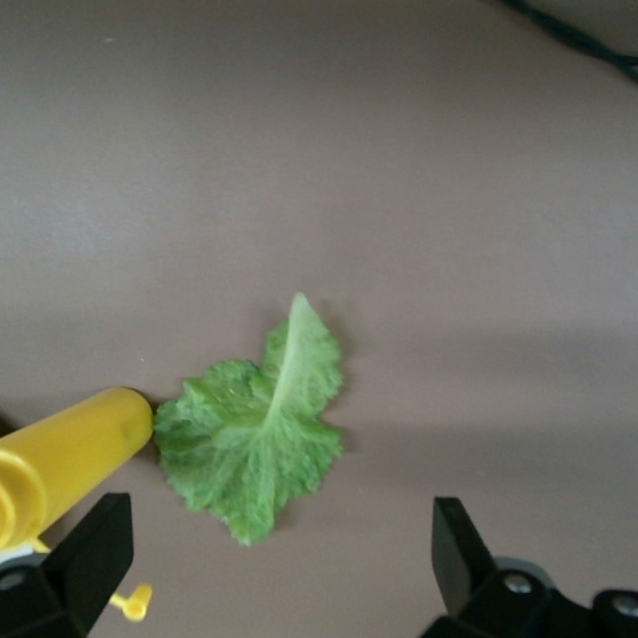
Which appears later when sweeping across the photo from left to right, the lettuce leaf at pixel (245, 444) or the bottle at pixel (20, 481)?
the lettuce leaf

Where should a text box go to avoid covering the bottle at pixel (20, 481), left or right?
right

